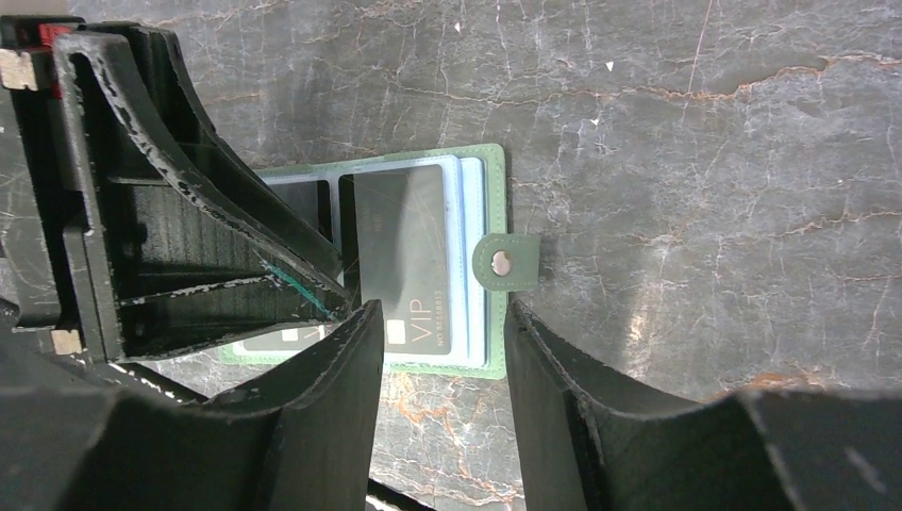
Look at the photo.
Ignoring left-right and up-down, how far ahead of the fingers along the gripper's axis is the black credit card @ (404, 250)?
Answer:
About 56 mm, forward only.
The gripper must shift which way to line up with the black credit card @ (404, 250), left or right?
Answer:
Left, as far as I can tell.
